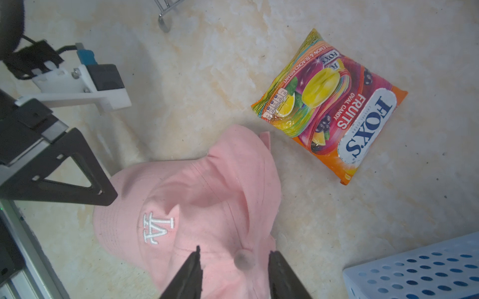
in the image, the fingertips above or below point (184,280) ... above
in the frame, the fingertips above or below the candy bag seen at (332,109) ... below
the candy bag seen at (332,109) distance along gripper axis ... 14.7 cm
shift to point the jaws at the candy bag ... 11.6 cm to the right, then 4.8 cm up
